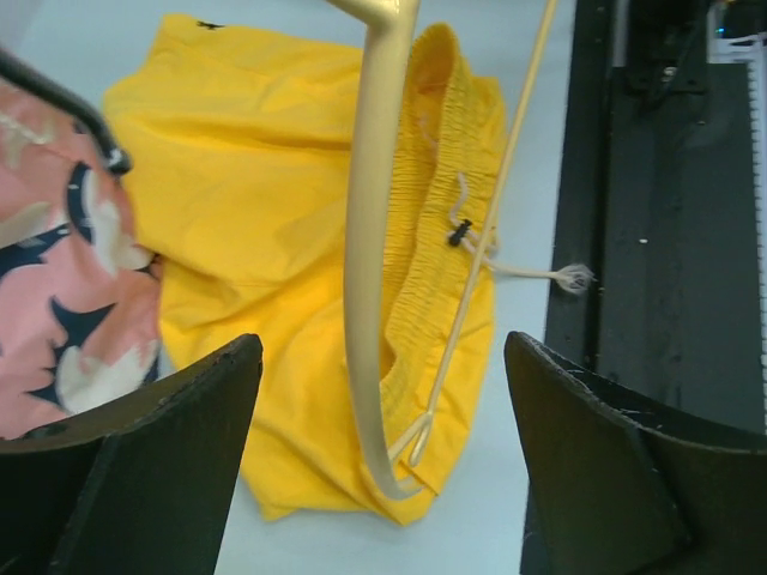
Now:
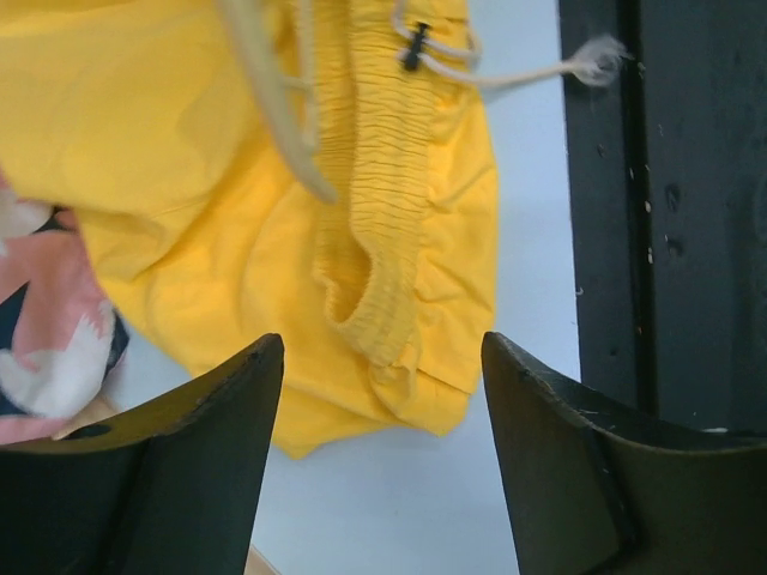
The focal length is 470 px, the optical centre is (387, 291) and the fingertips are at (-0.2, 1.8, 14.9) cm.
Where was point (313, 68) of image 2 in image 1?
[389, 225]
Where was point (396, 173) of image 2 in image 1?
[425, 306]
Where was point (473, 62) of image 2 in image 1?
[493, 253]
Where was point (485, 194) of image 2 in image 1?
[482, 341]
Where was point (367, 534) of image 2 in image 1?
out of view
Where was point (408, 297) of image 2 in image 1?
[409, 397]
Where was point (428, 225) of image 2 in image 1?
[436, 351]
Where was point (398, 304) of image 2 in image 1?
[403, 397]
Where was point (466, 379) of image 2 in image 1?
[436, 480]
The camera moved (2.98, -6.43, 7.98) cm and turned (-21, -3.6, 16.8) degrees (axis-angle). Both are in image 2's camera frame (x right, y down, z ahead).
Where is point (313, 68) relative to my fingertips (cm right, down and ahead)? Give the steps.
In image 1: (389, 225)
Lens distortion: small
Corrected for the turn = (389, 225) rotated by (21, 3.6, -16.8) degrees = (371, 31)
Disparity in x = 371 - 313 = 58 px
Pixels from centre = 371 - 387 = -16 px
Depth = (focal length * move right - pixels from centre * move ahead) / disparity = (470 * 2.98 - (-16) * 7.98) / 58 = (1400.6 - (-127.68)) / 58 = 1528.28 / 58 = 26.3 cm
Right of the camera = (x - centre x) * depth / focal length = (313 - 387) * 26.3 / 470 = -4.1 cm
Down from the camera = (y - centre y) * depth / focal length = (68 - 291) * 26.3 / 470 = -12.5 cm
Offset = (right, down, depth) - fingertips = (-4.1, -12.5, 26.3) - (-0.2, 1.8, 14.9) = (-3.9, -14.3, 11.4) cm
Between the fingers? no
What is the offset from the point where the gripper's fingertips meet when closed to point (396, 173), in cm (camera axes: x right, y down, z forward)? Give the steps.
In image 1: (425, 306)
Lens distortion: small
Corrected for the turn = (425, 306) rotated by (21, 3.6, -16.8) degrees = (435, 112)
Disparity in y = 112 - 173 = -61 px
Pixels from centre = 112 - 291 = -179 px
Depth = (focal length * move down - pixels from centre * move ahead) / disparity = (470 * (-6.43) - (-179) * 7.98) / (-61) = (-3022.1 - (-1428.42)) / (-61) = -1593.68 / (-61) = 26.1 cm
Right of the camera = (x - centre x) * depth / focal length = (396 - 387) * 26.1 / 470 = 0.5 cm
Down from the camera = (y - centre y) * depth / focal length = (173 - 291) * 26.1 / 470 = -6.6 cm
Offset = (right, down, depth) - fingertips = (0.5, -6.6, 26.1) - (-0.2, 1.8, 14.9) = (0.7, -8.4, 11.2) cm
Between the fingers? no
